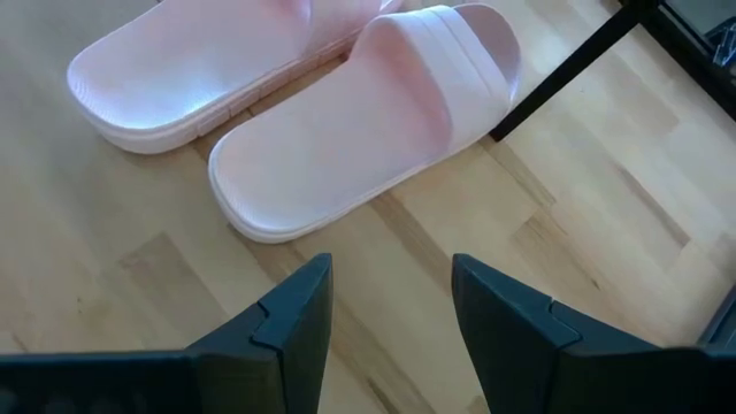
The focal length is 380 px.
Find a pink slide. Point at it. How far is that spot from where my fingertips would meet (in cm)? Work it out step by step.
Where the fingertips would meet: pixel (403, 272), depth ≈ 10.9 cm
Pink slide: pixel (409, 102), depth ≈ 25.1 cm
Forward = object depth − fingertip depth = 25.1 − 10.9 = 14.2 cm
Right of the fingertips ≈ 1.8 cm
Down from the fingertips ≈ -8.9 cm
Distance = √(forward² + right² + down²) = √(14.2² + 1.8² + (-8.9)²) = 16.9 cm
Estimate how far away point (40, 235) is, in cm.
20.9
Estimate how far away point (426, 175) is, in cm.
27.2
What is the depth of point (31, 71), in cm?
23.0
